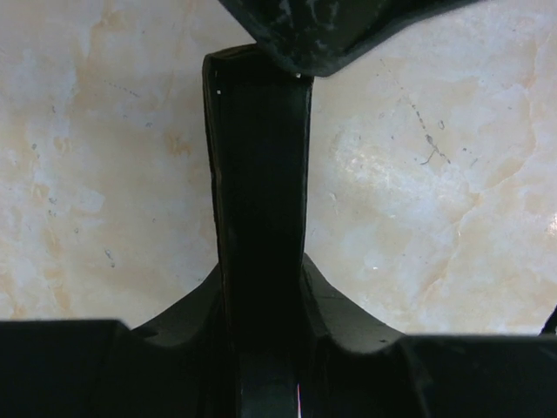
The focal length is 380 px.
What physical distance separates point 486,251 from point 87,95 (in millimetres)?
208

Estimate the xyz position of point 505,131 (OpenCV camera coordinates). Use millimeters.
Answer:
(102, -35, 171)

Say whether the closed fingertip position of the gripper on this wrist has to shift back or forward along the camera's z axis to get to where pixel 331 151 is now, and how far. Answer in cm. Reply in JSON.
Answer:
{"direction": "forward", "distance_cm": 2.8}

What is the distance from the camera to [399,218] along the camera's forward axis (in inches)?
7.30

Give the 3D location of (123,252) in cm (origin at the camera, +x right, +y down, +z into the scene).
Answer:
(-8.3, 2.3, 19.7)

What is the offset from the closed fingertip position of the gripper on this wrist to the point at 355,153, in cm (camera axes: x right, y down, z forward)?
(4.0, -4.5, 2.8)

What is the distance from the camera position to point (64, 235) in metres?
0.20

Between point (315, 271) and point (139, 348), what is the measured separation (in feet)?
0.28

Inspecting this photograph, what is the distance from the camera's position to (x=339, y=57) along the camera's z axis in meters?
0.07

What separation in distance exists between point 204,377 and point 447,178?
152mm

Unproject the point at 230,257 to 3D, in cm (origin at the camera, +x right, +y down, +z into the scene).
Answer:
(-1.3, 1.3, 10.2)

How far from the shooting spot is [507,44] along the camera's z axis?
6.34 inches

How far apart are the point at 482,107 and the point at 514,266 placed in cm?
8.1

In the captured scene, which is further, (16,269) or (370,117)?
(16,269)

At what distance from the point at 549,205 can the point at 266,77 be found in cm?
16.3

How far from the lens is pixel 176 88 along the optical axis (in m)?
0.17

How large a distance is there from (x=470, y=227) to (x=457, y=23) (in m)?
0.09

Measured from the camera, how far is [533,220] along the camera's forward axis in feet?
0.60

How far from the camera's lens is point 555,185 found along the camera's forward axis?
6.99 inches

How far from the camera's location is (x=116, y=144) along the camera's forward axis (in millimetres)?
180

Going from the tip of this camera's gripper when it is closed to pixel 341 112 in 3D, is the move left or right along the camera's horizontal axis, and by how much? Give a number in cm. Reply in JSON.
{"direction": "right", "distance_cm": 3.3}

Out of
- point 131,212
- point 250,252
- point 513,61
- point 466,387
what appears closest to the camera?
point 466,387

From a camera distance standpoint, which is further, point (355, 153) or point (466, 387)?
point (355, 153)

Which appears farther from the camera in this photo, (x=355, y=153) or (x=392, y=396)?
(x=355, y=153)

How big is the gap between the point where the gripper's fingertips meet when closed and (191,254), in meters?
0.06

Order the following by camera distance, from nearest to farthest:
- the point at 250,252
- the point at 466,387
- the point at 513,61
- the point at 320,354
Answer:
the point at 466,387
the point at 320,354
the point at 250,252
the point at 513,61

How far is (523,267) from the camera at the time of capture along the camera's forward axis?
190 mm
